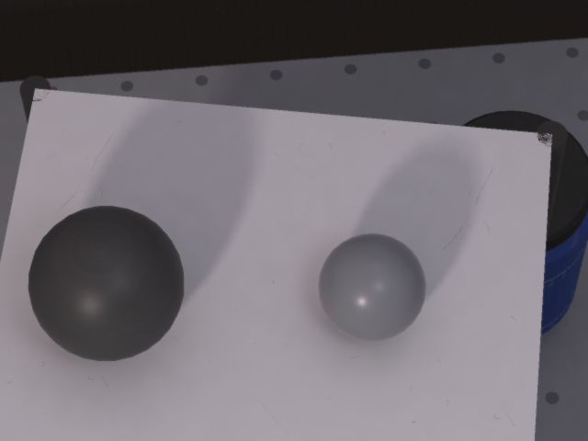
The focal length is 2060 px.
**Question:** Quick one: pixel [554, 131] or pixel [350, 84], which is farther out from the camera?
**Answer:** Pixel [350, 84].

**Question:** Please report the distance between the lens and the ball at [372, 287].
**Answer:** 74.0 centimeters.

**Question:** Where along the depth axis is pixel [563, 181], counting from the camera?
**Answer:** 106.8 centimeters.

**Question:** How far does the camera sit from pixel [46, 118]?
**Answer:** 82.0 centimeters.

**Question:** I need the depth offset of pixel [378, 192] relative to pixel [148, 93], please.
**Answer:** -43.3 centimeters.

